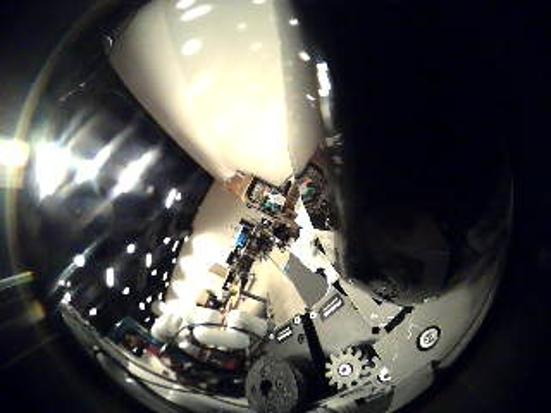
Operator: Report the depth value at the spot at pixel (281, 104).
Robot: 0.79 meters
Operator: Report the depth value at the spot at pixel (197, 277).
Robot: 4.74 meters
Operator: Report the depth value at the spot at pixel (247, 102).
Robot: 0.89 meters
Operator: Report the depth value at the spot at pixel (181, 138).
Robot: 2.52 meters
